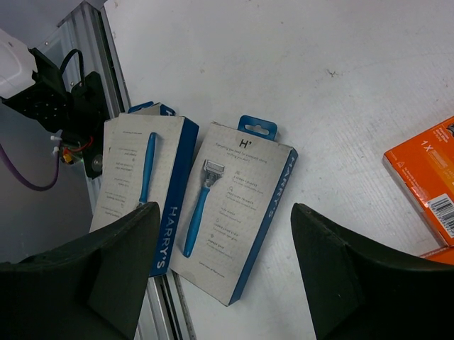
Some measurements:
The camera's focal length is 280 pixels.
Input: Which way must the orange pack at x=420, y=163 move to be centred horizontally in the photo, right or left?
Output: left
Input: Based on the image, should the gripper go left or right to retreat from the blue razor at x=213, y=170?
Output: right
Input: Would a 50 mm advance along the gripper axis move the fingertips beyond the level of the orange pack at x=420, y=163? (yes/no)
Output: no
